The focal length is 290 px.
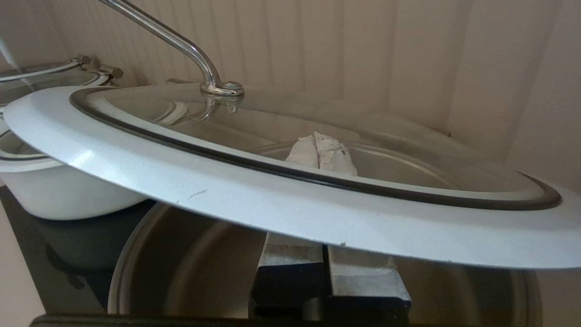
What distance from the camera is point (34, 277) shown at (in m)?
0.371

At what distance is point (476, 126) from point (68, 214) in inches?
22.75

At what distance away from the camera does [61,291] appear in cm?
34.8

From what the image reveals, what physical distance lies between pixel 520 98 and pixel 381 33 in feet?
0.552

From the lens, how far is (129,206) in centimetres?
46.7

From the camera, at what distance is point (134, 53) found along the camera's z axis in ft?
2.798

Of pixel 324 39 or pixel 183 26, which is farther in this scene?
pixel 183 26

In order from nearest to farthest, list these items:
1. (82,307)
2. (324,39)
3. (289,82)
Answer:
1. (82,307)
2. (324,39)
3. (289,82)

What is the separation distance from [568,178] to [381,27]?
0.259m

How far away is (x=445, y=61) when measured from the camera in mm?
325

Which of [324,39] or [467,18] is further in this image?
[324,39]

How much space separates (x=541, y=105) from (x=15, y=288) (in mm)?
635

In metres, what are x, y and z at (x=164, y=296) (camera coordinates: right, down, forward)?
(-0.122, 0.125, 0.276)

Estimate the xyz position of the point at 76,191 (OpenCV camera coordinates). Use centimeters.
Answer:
(-31.5, 4.0, 42.1)

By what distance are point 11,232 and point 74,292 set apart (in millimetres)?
213

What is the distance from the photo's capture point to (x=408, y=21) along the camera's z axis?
1.089ft

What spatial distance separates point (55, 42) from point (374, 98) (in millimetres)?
1483

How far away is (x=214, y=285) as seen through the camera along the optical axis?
317 millimetres

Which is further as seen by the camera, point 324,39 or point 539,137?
point 324,39

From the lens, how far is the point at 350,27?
0.383 m

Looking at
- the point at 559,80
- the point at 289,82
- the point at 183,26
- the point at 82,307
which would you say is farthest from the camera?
the point at 183,26

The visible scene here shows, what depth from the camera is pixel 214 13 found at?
54.5 centimetres

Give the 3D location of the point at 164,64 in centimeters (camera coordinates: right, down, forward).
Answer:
(-33.1, -26.2, 75.6)
